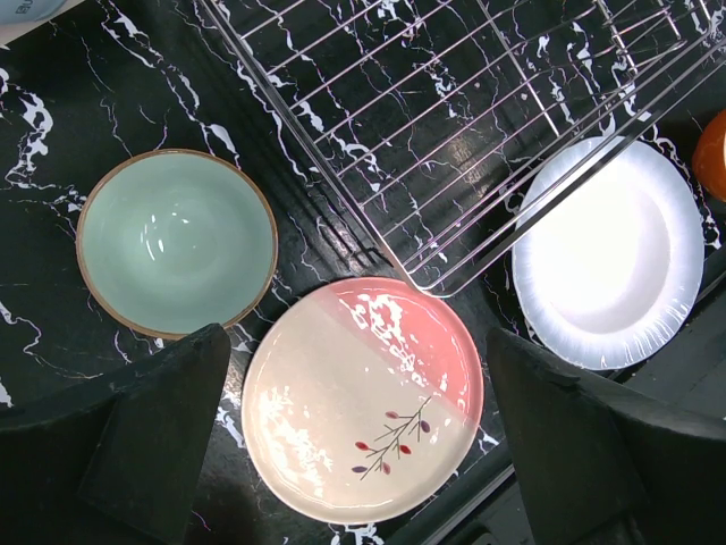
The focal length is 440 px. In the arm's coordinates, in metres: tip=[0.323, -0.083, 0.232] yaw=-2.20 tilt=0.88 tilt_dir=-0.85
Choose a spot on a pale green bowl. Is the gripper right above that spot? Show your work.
Pale green bowl: pixel (176, 242)
Where the gripper would land: (291, 296)
Offset right in the picture ≈ -0.083 m
Offset up in the picture ≈ 0.040 m
Picture right, in the arm's axes = (cos(yaw), sin(yaw)) = (cos(-2.20), sin(-2.20)) = (-0.589, -0.808)
Picture up, in the arm's axes = (-sin(yaw), cos(yaw)) = (0.808, -0.589)
Move = offset right · picture right + offset up · picture up = -0.083 · (-0.589, -0.808) + 0.040 · (0.808, -0.589) = (0.081, 0.044) m
Goal = tip + move = (0.323, -0.083) + (0.081, 0.044) = (0.404, -0.039) m
Distance to move = √(0.081² + 0.044²) = 0.092 m
Lined up (within 0.02 m)? 0.092 ≥ 0.02, so no
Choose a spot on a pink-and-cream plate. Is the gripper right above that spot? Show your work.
Pink-and-cream plate: pixel (363, 397)
Where the gripper would land: (291, 296)
Offset right in the picture ≈ 0.062 m
Offset up in the picture ≈ -0.086 m
Picture right, in the arm's axes = (cos(yaw), sin(yaw)) = (cos(-2.20), sin(-2.20)) = (-0.589, -0.808)
Picture up, in the arm's axes = (-sin(yaw), cos(yaw)) = (0.808, -0.589)
Move = offset right · picture right + offset up · picture up = 0.062 · (-0.589, -0.808) + (-0.086) · (0.808, -0.589) = (-0.106, 0.001) m
Goal = tip + move = (0.323, -0.083) + (-0.106, 0.001) = (0.217, -0.082) m
Distance to move = √((-0.106)² + 0.001²) = 0.106 m
Lined up (within 0.02 m)? 0.106 ≥ 0.02, so no
